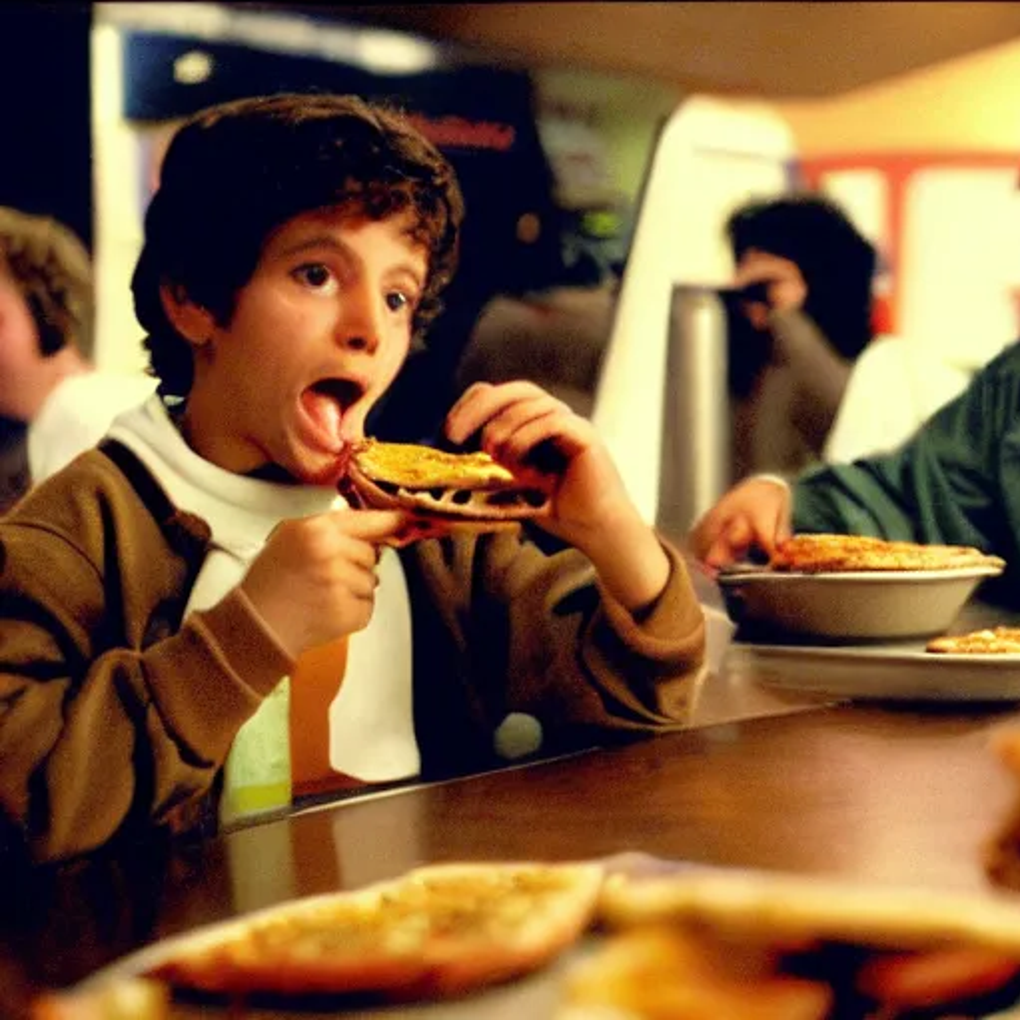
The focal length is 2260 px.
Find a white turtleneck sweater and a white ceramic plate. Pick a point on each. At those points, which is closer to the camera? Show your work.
White turtleneck sweater: pixel (226, 563), depth: about 120.0 cm
White ceramic plate: pixel (943, 671), depth: about 132.7 cm
Comparison: 120.0 < 132.7
Closer to the camera: white turtleneck sweater
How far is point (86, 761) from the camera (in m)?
1.128
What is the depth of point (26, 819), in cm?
112.2
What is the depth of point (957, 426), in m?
1.660
